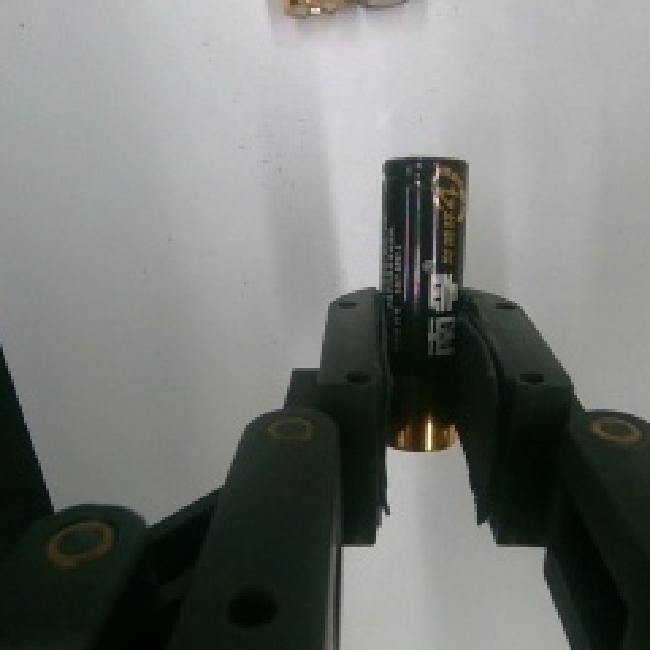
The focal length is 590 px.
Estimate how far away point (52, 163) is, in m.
0.148
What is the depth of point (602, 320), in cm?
16.2
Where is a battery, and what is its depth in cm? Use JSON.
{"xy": [426, 345], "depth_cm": 9.8}
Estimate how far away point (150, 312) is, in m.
0.158
